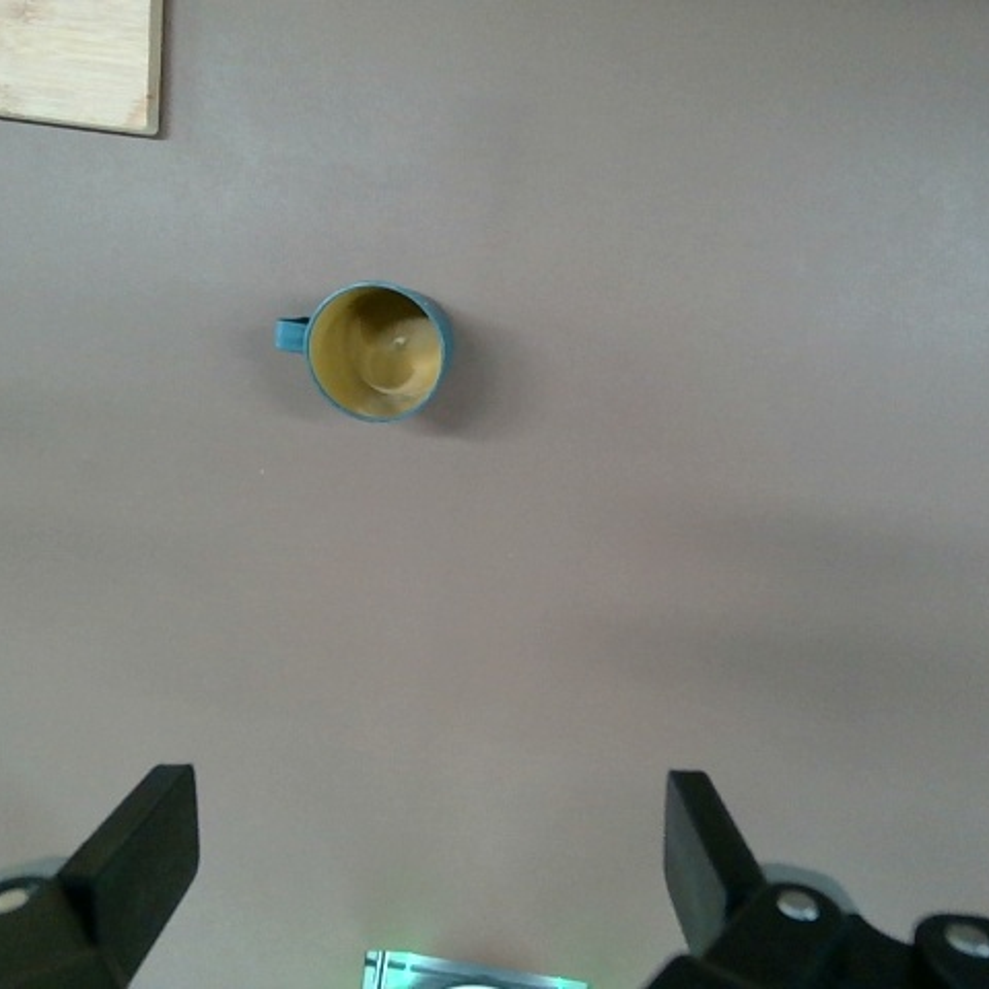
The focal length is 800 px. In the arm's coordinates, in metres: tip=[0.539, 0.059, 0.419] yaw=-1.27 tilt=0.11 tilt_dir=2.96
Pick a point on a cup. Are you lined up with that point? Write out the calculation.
Cup: pixel (378, 340)
Spot straight below the gripper: (501, 454)
Error right in the picture ≈ -0.086 m
Error up in the picture ≈ 0.081 m
Picture right, in the arm's axes = (cos(yaw), sin(yaw)) = (cos(-1.27), sin(-1.27)) = (0.296, -0.955)
Picture up, in the arm's axes = (-sin(yaw), cos(yaw)) = (0.955, 0.296)
Move = error right × picture right + error up × picture up = -0.086 × (0.296, -0.955) + 0.081 × (0.955, 0.296) = (0.052, 0.106) m
New position = tip + move = (0.539, 0.059) + (0.052, 0.106) = (0.591, 0.165) m
Distance to move = √(0.052² + 0.106²) = 0.118 m
Lined up (within 0.02 m)? 0.118 ≥ 0.02, so no
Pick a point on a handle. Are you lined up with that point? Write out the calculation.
Handle: pixel (291, 330)
Spot straight below the gripper: (501, 454)
Error right in the picture ≈ -0.124 m
Error up in the picture ≈ 0.089 m
Picture right, in the arm's axes = (cos(yaw), sin(yaw)) = (cos(-1.27), sin(-1.27)) = (0.296, -0.955)
Picture up, in the arm's axes = (-sin(yaw), cos(yaw)) = (0.955, 0.296)
Move = error right × picture right + error up × picture up = -0.124 × (0.296, -0.955) + 0.089 × (0.955, 0.296) = (0.048, 0.145) m
New position = tip + move = (0.539, 0.059) + (0.048, 0.145) = (0.587, 0.204) m
Distance to move = √(0.048² + 0.145²) = 0.153 m
Lined up (within 0.02 m)? 0.153 ≥ 0.02, so no
